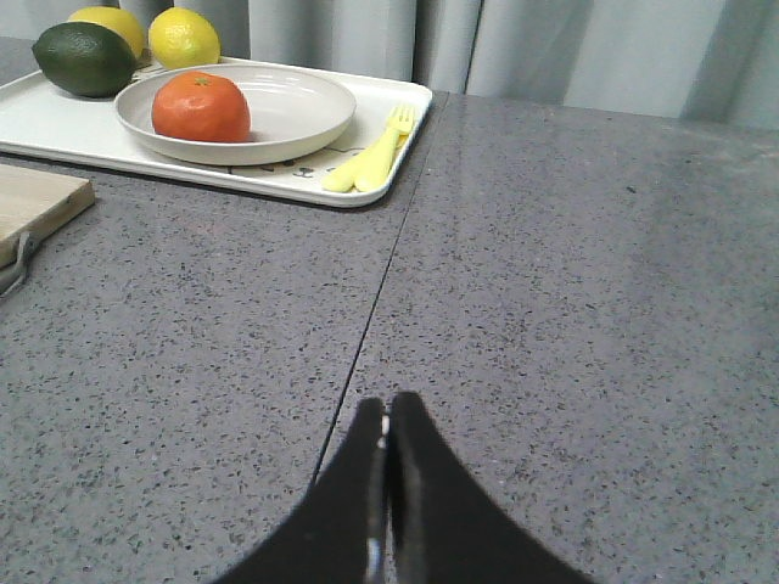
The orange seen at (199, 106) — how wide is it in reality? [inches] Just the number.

2.7

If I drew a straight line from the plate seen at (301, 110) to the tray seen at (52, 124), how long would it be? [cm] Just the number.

21.4

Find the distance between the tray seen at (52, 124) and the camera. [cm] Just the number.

51.8

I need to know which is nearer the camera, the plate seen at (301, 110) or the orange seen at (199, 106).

orange

